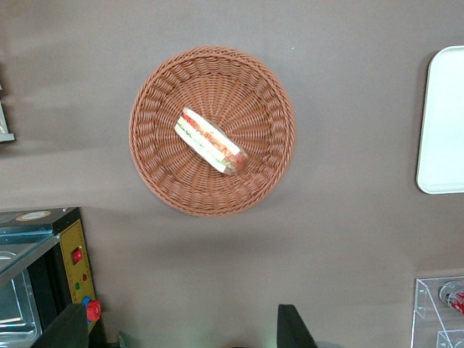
(1) Along the viewing direction, how far away is the round reddish-brown wicker basket?
Solution: 61.9 centimeters.
(2) Grasp planning: width of the round reddish-brown wicker basket?
Solution: 29.0 centimeters.
(3) How wide should I open the fingers to get around the sandwich?
Solution: 5.2 centimeters.
(4) Estimate the distance from the camera to the flat cream tray.
Solution: 60.1 centimeters.
(5) Guess how far the sandwich is from the lens.
Solution: 53.1 centimeters.
